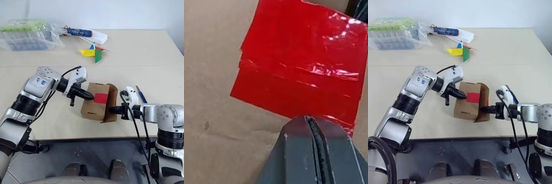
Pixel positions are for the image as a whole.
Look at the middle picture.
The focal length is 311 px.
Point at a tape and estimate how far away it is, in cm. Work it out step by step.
Position in the image: (300, 57)
Endpoints: (244, 41), (363, 81)
Size in pixels = sqrt((363 - 244)**2 + (81 - 41)**2) = 126 px
Actual size ~ 4.8 cm
Distance = focal length * actual size / size in pixels = 311 * 4.8 / 126 = 11.8 cm
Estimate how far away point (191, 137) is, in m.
0.095
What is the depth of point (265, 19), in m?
0.119
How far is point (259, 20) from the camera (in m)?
0.119
